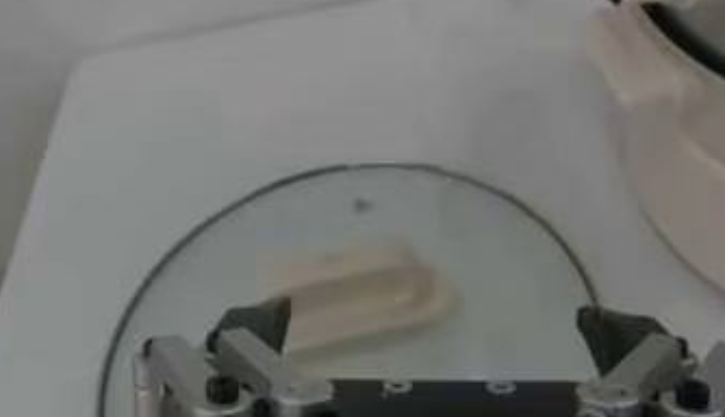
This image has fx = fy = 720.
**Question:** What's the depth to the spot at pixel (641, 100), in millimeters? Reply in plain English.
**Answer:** 333mm from the camera.

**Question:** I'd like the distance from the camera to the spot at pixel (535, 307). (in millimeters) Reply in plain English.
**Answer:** 401mm, roughly.

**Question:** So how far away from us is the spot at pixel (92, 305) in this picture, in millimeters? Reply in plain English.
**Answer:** The camera is 451mm from the spot at pixel (92, 305).

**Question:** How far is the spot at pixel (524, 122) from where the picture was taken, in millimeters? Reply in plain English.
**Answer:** 511mm from the camera.

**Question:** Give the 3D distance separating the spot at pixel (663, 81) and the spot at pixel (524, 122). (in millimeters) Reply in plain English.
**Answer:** That's roughly 183mm.

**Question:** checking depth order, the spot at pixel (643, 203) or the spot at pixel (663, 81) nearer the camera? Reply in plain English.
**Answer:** The spot at pixel (663, 81) is closest.

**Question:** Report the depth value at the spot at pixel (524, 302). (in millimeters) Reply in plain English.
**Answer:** The camera is 404mm from the spot at pixel (524, 302).

